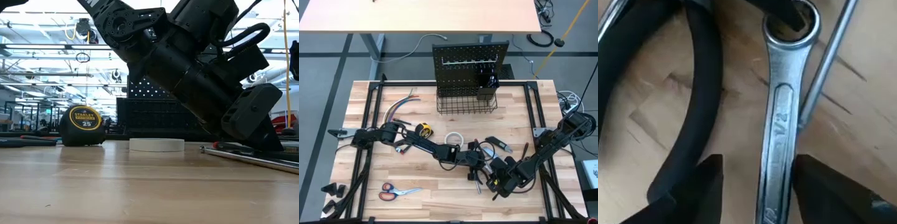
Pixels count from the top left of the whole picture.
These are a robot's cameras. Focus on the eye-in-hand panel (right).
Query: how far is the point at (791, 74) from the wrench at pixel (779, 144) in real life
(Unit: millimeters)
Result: 23 millimeters
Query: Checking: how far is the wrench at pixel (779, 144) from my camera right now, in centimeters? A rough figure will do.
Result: 10 centimeters
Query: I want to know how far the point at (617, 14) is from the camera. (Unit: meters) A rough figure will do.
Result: 0.11 meters
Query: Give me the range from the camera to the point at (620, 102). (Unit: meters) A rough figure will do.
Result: 0.11 meters
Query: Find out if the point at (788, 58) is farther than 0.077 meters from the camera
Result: yes
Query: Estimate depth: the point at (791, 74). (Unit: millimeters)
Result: 99 millimeters
